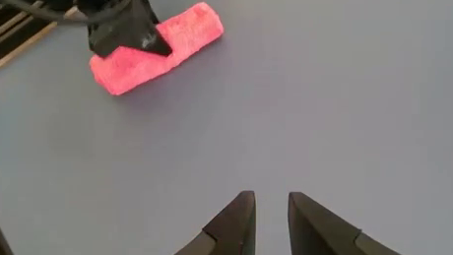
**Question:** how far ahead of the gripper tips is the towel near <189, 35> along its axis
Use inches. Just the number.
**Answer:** 12.8

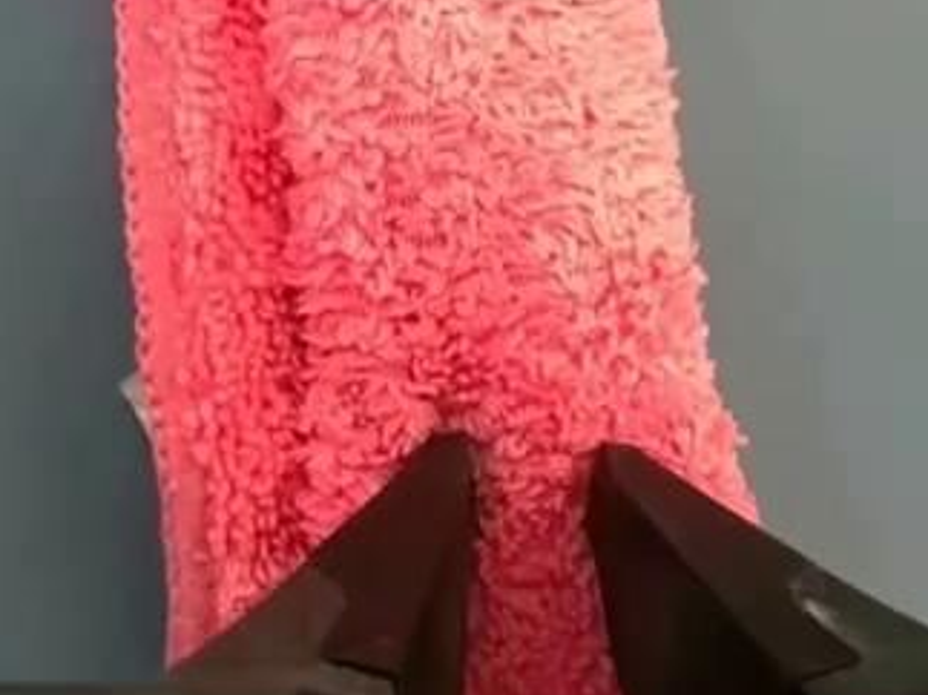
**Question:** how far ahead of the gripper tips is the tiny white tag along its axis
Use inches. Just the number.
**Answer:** 0.4

